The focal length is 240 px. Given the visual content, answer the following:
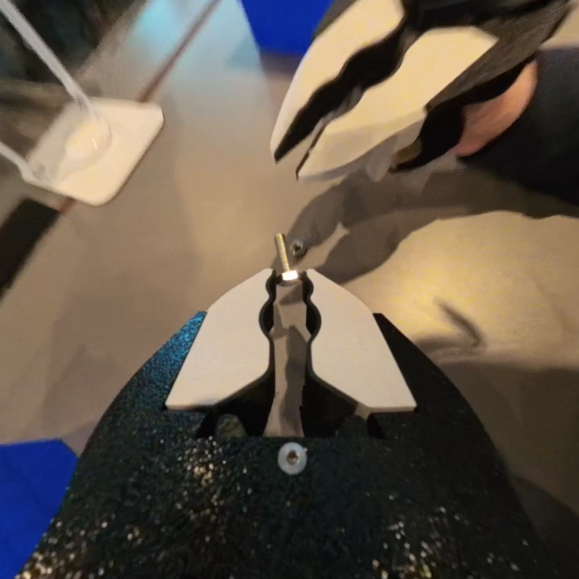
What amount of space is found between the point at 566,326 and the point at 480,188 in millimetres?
128

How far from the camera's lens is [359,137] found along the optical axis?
0.102 m

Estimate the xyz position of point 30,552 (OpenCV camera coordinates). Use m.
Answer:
(-0.143, 0.145, 0.134)

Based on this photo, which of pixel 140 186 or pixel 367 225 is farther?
pixel 140 186

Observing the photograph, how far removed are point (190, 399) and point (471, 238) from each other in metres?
0.240

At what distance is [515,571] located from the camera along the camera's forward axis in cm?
3.7

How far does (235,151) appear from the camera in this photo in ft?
0.991

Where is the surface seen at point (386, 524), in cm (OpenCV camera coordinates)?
(1.6, 4.0, 4.1)

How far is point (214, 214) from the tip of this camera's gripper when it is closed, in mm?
177

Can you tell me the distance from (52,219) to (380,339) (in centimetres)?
46.0

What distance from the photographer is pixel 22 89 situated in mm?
2078

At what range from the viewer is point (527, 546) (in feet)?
0.138

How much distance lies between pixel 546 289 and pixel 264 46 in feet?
1.445

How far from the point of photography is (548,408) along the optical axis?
0.159 meters

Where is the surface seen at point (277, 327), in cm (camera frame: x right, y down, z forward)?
(-1.1, 3.4, 21.9)

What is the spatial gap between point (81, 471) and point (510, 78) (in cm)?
19.2

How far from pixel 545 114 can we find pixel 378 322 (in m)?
0.203

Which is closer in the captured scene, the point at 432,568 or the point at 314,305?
the point at 432,568

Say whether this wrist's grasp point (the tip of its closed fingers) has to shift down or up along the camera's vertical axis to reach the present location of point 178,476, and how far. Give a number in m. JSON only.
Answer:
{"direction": "down", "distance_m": 0.045}

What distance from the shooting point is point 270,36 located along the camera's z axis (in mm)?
324

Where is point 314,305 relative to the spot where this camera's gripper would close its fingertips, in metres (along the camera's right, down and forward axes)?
(0.010, 0.015, -0.045)

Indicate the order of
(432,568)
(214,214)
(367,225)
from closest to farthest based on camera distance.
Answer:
(432,568), (367,225), (214,214)

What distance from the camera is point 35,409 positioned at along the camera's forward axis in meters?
0.249

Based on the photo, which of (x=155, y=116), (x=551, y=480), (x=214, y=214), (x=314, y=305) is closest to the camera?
(x=314, y=305)

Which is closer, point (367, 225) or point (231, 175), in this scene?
point (367, 225)

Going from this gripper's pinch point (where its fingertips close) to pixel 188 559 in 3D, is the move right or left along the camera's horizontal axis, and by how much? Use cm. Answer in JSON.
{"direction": "left", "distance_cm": 1.6}

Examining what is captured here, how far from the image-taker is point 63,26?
194.2 cm
